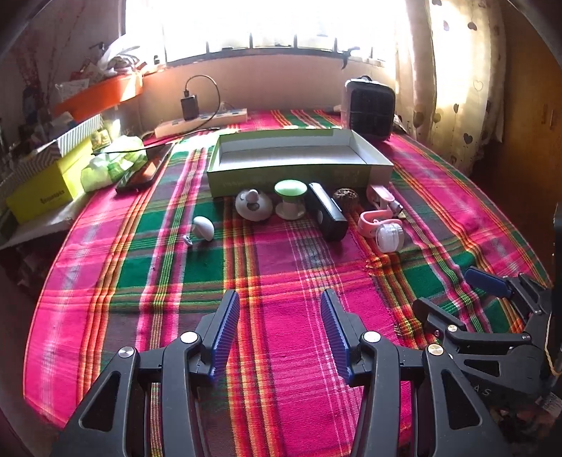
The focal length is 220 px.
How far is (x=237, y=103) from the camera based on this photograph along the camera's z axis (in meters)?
0.62

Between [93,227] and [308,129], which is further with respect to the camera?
[308,129]

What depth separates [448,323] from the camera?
0.338 feet

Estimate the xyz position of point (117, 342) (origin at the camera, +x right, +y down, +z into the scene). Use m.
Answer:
(-0.133, 0.091, 0.124)

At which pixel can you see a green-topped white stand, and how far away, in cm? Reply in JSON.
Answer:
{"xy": [290, 196], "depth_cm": 21.2}

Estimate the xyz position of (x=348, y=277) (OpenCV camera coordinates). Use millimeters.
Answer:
(56, 41, 176)

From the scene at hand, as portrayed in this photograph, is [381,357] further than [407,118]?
No

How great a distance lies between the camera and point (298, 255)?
19.4cm

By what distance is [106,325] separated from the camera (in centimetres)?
13.3

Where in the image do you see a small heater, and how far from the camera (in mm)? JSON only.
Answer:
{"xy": [370, 113], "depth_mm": 382}

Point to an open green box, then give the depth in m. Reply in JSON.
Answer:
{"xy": [298, 174], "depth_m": 0.255}

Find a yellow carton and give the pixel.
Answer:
[44, 189]

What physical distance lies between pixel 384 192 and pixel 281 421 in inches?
9.50

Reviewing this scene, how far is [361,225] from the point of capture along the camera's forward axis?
0.682 ft

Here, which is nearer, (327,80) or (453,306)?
(453,306)

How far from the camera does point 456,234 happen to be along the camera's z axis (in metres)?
0.21

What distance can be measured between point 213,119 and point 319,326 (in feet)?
1.75

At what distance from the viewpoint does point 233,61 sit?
53.0 centimetres

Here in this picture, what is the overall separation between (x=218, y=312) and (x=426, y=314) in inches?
5.62

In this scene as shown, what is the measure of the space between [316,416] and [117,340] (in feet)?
0.53

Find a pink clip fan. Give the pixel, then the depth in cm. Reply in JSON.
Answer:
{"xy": [377, 217], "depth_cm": 21.5}

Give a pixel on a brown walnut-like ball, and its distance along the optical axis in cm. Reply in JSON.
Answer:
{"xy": [346, 196], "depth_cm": 22.6}

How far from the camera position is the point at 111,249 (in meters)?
0.20
